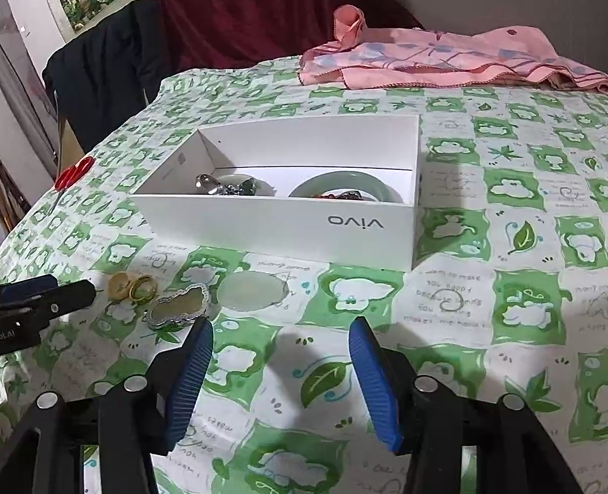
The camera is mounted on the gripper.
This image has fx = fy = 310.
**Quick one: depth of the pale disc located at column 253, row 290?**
approx. 16.9cm

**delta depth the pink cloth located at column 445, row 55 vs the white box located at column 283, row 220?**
approx. 18.7cm

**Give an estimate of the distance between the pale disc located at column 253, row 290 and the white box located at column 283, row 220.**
approx. 4.3cm

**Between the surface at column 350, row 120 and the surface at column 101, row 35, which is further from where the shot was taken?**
the surface at column 101, row 35

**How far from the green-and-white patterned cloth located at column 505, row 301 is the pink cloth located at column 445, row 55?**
approx. 38.1cm

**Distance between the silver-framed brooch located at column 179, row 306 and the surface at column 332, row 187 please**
approx. 12.8cm

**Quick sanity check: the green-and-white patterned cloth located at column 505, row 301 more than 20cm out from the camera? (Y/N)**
N

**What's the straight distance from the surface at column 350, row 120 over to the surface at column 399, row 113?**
approx. 11.5cm

